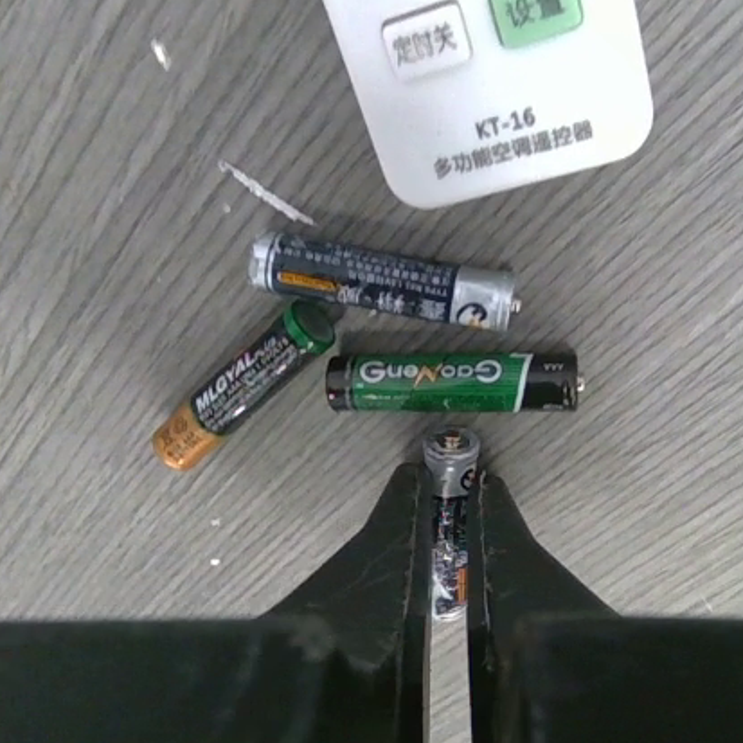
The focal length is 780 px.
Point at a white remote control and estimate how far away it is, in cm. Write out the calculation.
Pixel: (495, 56)
Opposite edges: (356, 93), (641, 41)
Apparent size = √((641 - 356)² + (93 - 41)²) = 290 px
Physical size ≈ 3.5 cm
Depth = focal length × physical size / apparent size = 780 × 3.5 / 290 = 9.4 cm
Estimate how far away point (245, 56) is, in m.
0.115
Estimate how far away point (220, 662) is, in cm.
3.3
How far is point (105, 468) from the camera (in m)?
0.161
